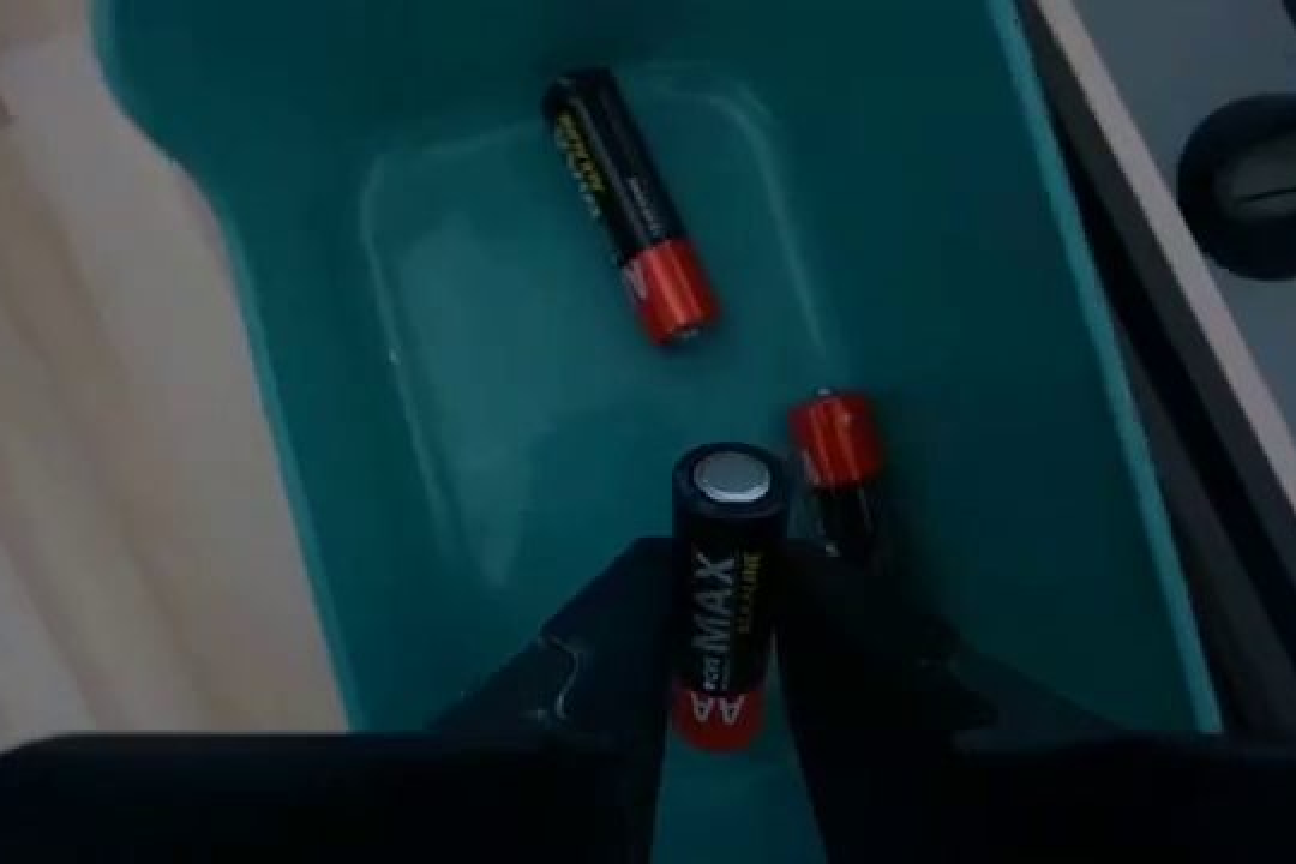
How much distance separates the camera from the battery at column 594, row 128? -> Approximately 5 inches
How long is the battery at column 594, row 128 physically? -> Approximately 2 inches
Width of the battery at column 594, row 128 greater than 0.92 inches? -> No
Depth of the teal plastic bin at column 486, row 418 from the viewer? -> Approximately 6 inches
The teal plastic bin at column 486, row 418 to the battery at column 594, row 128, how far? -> Approximately 2 inches
